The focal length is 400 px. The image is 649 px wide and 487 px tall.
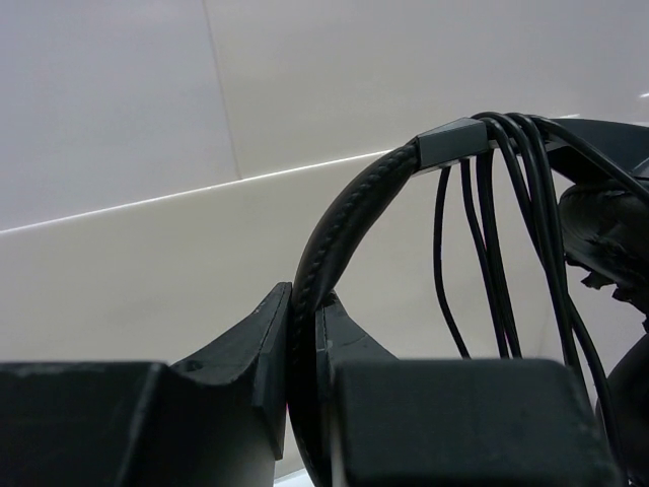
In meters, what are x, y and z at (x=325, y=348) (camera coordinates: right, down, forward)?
(0.000, 0.021, 0.085)

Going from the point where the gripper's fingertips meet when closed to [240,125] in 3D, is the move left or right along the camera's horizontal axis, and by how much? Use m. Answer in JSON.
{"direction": "left", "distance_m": 0.098}

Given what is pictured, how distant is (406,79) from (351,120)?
0.295ft

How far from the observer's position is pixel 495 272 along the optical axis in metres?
0.150

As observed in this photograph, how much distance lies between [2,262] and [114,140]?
186 millimetres

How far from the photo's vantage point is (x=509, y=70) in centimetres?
56.3

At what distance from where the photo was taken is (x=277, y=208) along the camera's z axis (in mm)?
517

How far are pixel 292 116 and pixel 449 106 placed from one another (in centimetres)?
22.8

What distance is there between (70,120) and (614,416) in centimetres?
50.9

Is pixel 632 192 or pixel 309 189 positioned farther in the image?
pixel 309 189

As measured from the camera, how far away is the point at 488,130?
0.126m

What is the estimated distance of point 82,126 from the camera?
16.64 inches

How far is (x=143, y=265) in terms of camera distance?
0.491 meters

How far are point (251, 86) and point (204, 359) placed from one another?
0.441m

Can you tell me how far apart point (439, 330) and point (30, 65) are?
26.65 inches

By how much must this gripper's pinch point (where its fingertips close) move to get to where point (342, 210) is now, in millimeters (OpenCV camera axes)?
(10, -27, -34)

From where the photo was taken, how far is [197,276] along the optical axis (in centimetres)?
52.0

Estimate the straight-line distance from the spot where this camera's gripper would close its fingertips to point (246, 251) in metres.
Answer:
0.392

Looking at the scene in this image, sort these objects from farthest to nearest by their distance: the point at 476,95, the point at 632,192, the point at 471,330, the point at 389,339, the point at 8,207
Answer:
the point at 471,330 → the point at 389,339 → the point at 476,95 → the point at 8,207 → the point at 632,192

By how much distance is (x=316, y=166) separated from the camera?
0.515 metres

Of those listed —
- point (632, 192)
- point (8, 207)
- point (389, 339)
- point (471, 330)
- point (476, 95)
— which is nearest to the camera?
point (632, 192)

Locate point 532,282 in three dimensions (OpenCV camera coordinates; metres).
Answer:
(0.388, 0.063, 0.743)

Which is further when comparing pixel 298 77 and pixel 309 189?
pixel 309 189

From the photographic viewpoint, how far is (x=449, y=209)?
610mm

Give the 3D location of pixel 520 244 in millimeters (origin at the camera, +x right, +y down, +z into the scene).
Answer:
(339, -9, 692)

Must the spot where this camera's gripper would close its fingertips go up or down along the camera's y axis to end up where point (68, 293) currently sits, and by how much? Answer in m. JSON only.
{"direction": "down", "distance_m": 0.038}

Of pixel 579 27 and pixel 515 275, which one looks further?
pixel 515 275
